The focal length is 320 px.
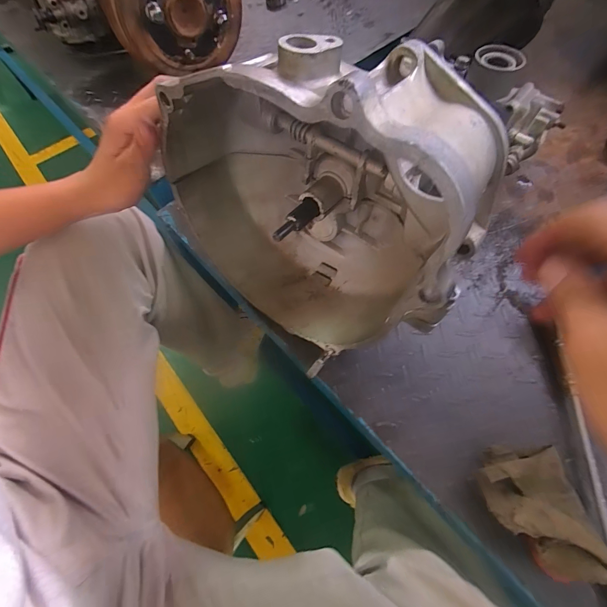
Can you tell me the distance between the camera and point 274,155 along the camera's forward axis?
1.209 ft

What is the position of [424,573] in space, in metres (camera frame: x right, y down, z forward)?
(0.110, 0.246, 0.300)

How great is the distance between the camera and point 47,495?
36.0cm

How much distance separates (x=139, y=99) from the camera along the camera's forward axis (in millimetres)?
292

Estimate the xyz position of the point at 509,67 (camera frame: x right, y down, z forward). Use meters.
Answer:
(0.277, -0.317, 0.424)

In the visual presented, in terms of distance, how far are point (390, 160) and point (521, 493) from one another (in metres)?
0.333

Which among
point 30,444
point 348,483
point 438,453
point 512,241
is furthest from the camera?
point 348,483

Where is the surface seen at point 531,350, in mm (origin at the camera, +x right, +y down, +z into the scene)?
(274, 55, 389)

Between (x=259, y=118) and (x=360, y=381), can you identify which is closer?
(x=259, y=118)

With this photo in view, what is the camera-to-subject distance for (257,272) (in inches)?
16.42

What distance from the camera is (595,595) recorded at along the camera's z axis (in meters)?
0.290

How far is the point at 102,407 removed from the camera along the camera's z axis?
0.412 meters

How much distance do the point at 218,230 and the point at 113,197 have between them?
4.50 inches

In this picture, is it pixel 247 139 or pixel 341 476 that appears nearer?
pixel 247 139

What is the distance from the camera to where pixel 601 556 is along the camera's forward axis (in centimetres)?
27.4

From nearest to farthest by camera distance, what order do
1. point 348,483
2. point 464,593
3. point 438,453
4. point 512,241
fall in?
point 464,593, point 438,453, point 512,241, point 348,483

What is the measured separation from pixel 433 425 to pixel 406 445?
1.51 inches

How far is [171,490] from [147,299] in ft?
1.165

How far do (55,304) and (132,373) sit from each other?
12.5 cm

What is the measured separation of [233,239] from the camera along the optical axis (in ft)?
1.326

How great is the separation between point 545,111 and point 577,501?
0.470 metres

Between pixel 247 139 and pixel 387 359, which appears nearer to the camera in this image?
pixel 247 139

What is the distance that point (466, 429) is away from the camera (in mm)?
352
